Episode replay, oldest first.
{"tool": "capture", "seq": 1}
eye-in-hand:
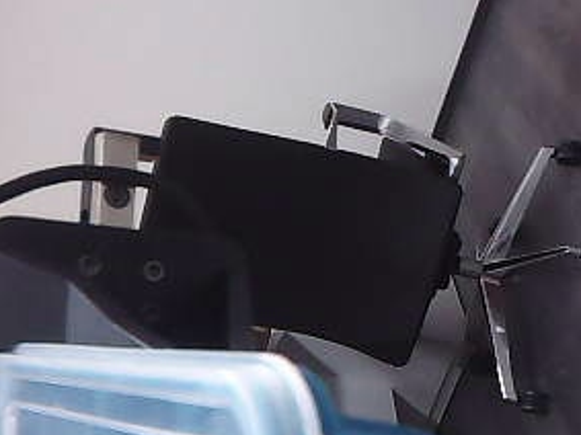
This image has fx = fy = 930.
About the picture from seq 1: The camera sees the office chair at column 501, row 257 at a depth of 7.9 feet.
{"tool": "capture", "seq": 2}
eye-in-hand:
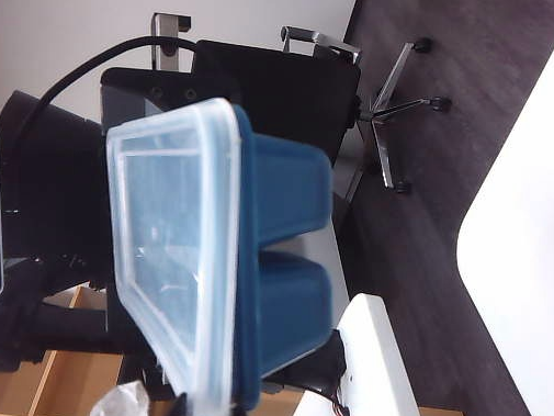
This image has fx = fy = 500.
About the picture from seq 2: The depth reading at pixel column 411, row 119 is 7.5 feet.
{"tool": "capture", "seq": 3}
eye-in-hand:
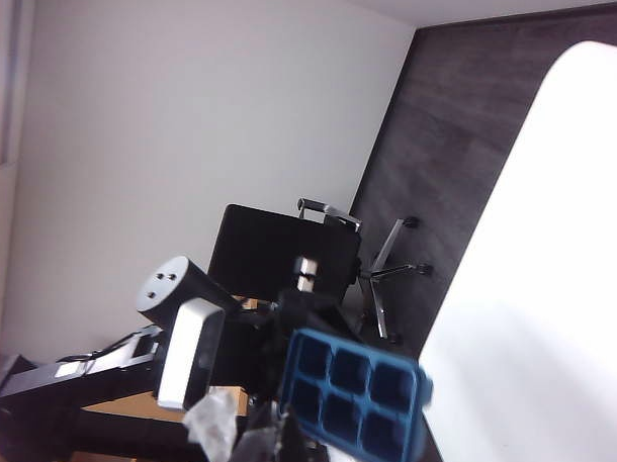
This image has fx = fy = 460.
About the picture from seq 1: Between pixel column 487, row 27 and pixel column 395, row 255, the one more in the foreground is pixel column 395, row 255.
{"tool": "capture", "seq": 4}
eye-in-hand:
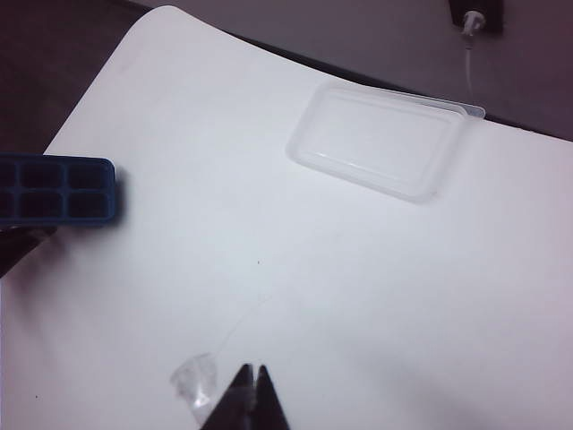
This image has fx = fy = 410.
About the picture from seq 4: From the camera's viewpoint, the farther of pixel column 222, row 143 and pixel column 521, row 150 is pixel column 222, row 143.
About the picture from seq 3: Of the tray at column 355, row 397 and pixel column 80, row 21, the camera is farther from pixel column 80, row 21.
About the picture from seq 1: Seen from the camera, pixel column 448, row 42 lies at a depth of 11.3 feet.
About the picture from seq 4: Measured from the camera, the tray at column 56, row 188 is 1.1 feet away.
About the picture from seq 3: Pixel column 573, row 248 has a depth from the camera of 1.3 feet.
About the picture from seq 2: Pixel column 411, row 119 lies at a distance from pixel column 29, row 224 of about 7.3 feet.
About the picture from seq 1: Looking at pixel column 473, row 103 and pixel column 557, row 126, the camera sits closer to pixel column 557, row 126.
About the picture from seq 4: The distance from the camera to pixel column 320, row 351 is 0.8 feet.
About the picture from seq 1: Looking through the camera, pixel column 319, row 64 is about 11.3 feet away.
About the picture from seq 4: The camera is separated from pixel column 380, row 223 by 0.9 feet.
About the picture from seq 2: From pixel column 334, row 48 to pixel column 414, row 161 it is 2.1 feet.
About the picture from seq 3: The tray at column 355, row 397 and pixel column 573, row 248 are 0.8 feet apart.
